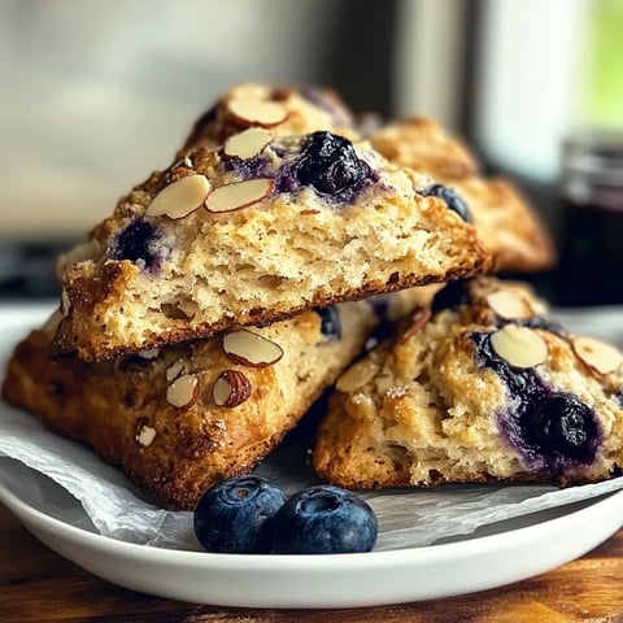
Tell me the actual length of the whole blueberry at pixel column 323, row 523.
Tip to tip, the whole blueberry at pixel column 323, row 523 measures about 0.018 meters.
